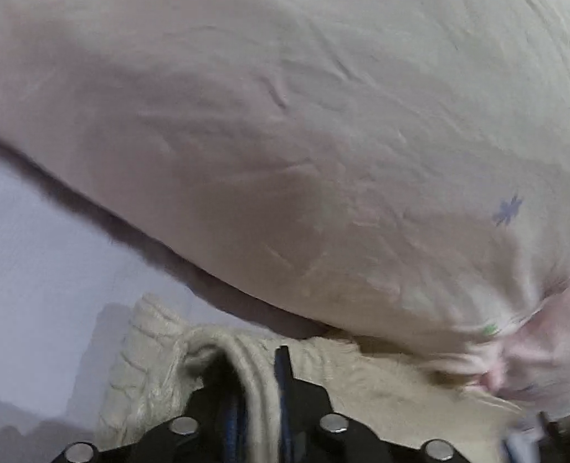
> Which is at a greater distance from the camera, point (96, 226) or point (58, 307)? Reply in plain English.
Point (96, 226), I'd say.
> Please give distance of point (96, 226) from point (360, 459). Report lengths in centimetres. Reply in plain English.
My estimate is 12.9 cm.
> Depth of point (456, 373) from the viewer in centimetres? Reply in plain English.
About 21.4 cm from the camera.
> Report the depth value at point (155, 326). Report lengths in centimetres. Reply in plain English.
I'd say 11.6 cm.
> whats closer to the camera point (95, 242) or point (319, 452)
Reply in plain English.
Point (319, 452) is closest.
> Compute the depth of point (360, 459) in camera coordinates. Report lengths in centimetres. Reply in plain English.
Estimated at 6.2 cm.
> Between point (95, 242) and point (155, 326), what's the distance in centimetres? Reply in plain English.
It comes to 4.4 cm.
